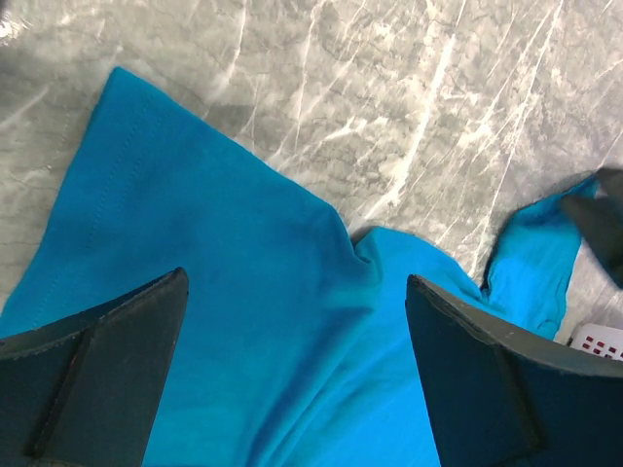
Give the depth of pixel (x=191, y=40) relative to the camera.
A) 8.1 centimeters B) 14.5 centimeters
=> B)
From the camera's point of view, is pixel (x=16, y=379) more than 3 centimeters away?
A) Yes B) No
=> A)
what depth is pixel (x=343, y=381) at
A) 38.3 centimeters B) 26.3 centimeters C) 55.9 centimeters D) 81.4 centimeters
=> B)
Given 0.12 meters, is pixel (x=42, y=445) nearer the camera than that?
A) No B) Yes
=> B)
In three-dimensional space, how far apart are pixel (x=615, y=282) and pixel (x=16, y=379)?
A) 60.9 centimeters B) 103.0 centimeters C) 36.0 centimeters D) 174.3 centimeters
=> C)
